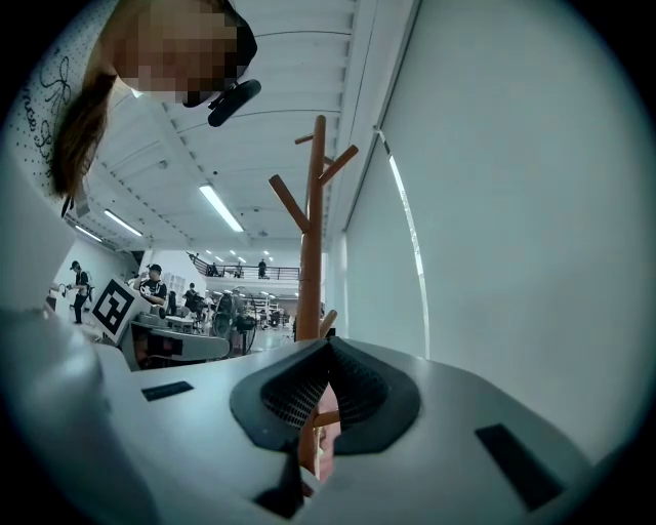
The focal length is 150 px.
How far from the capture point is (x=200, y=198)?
7.024 ft

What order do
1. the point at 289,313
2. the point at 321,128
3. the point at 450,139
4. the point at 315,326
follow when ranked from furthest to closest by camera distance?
the point at 289,313, the point at 450,139, the point at 321,128, the point at 315,326

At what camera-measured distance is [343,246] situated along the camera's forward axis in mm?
2687

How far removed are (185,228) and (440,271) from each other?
465.1cm

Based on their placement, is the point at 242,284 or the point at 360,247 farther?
the point at 242,284

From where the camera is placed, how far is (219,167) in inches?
65.44

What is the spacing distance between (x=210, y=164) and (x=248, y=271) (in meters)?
2.79

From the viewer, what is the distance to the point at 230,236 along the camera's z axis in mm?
3453

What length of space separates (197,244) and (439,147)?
5.00m

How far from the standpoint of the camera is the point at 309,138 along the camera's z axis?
0.39 m

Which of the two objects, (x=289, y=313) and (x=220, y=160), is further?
(x=289, y=313)

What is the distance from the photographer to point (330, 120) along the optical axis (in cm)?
127.2

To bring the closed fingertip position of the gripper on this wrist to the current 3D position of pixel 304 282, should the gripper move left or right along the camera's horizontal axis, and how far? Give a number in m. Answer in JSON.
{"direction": "left", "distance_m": 0.024}

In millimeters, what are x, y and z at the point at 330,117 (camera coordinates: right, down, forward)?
(36, -1442, 1240)

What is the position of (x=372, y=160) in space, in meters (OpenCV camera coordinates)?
(0.439, -0.955, 1.310)

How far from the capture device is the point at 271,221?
9.758ft

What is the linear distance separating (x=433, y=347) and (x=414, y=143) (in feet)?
3.18

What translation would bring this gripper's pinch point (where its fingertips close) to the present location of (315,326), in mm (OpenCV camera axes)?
(-9, 38, 93)

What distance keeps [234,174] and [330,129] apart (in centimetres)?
142.3

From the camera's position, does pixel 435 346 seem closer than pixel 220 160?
Yes

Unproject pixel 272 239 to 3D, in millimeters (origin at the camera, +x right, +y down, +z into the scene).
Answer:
(-1334, -486, 3617)

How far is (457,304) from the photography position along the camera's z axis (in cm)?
41.1

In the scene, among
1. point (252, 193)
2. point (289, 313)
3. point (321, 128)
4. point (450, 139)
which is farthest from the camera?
point (289, 313)

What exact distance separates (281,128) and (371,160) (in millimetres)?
1008

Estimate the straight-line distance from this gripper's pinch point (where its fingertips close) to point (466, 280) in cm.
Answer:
52.5

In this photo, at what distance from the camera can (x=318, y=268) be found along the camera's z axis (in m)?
0.23

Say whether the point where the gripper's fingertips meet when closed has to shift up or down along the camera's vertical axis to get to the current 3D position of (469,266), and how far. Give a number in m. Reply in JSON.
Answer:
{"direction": "up", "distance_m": 0.032}
